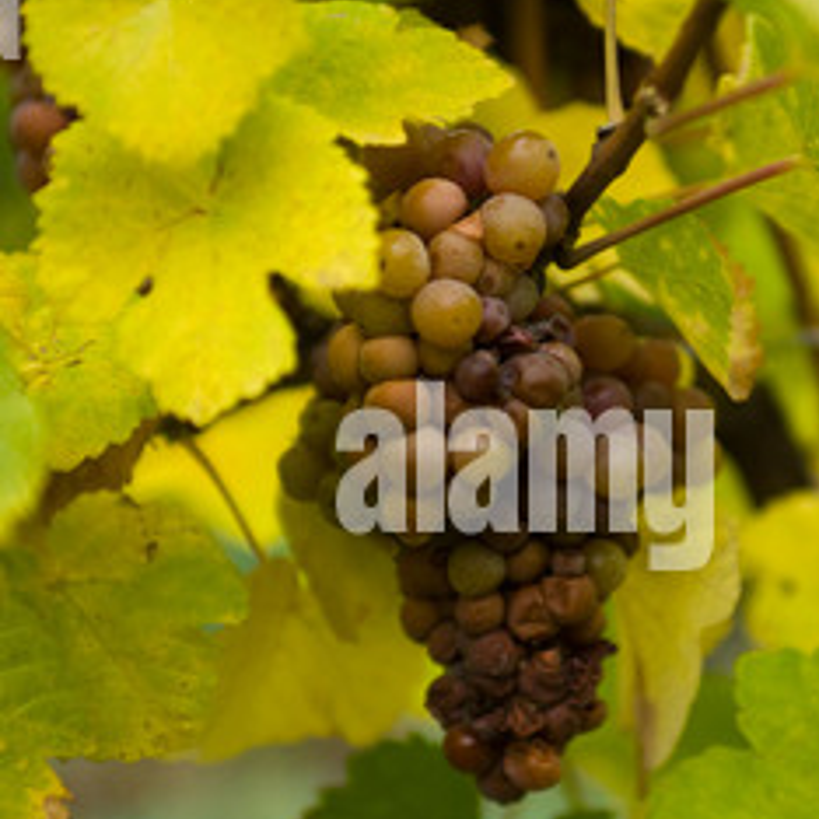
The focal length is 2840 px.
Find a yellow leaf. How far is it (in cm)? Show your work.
Pixel: (670, 642)
Endpoints: (645, 768), (719, 533)
Apparent size = sqrt((719 - 645)**2 + (768 - 533)**2) = 246 px
Actual size ~ 4.6 cm
Depth = focal length * actual size / apparent size = 2840 * 4.6 / 246 = 53.1 cm
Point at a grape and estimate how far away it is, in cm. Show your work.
Pixel: (519, 372)
Endpoints: (456, 134), (526, 792)
Apparent size = sqrt((526 - 456)**2 + (792 - 134)**2) = 662 px
Actual size ~ 11.1 cm
Depth = focal length * actual size / apparent size = 2840 * 11.1 / 662 = 47.6 cm
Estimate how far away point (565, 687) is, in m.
0.485
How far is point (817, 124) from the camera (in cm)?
46.6
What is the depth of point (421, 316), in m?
0.457
